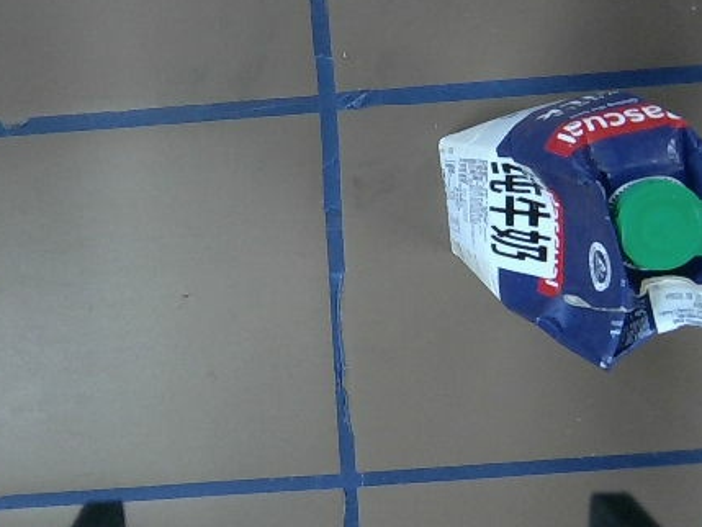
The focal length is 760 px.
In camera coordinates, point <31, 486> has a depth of 48 centimeters.
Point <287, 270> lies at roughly 46 centimeters from the camera.
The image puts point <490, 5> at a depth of 43 centimeters.
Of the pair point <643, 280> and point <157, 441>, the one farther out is point <157, 441>.
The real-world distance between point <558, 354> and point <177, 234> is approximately 24 centimeters.
